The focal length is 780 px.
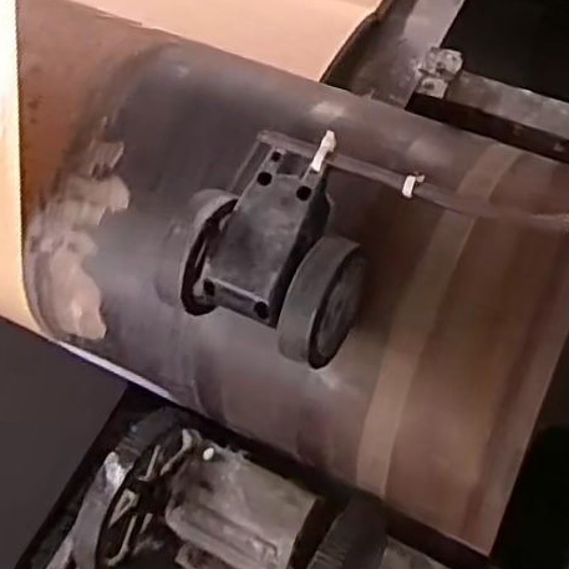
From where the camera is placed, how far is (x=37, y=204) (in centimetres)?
49.3

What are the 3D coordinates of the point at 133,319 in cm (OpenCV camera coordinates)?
(-8.6, 1.8, 48.7)

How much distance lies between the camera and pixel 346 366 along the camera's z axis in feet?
1.384

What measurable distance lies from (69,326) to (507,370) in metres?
0.276

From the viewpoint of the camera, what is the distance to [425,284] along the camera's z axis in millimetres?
404

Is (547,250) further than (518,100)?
No

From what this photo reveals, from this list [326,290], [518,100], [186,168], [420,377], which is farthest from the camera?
[518,100]

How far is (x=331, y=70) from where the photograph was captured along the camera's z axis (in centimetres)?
79.1

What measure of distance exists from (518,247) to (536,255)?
10 millimetres

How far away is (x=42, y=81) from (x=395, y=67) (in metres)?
0.391

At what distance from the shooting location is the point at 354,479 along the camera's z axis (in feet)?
1.510

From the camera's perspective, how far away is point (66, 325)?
0.517 metres

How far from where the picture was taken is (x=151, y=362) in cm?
49.6

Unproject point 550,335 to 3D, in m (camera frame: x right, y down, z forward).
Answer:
(0.130, 0.025, 0.376)

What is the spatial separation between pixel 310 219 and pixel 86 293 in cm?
17.8

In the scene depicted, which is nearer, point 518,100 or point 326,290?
point 326,290

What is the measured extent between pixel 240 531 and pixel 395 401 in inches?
5.12

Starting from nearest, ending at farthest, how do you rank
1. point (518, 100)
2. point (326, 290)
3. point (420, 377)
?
point (326, 290) → point (420, 377) → point (518, 100)

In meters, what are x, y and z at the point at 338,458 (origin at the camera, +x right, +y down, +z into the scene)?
(0.032, 0.095, 0.455)

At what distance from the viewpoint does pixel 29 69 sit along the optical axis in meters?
0.527

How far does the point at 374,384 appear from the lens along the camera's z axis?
416 mm

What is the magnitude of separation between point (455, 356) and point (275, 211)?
115 millimetres

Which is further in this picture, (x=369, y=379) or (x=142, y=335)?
(x=142, y=335)
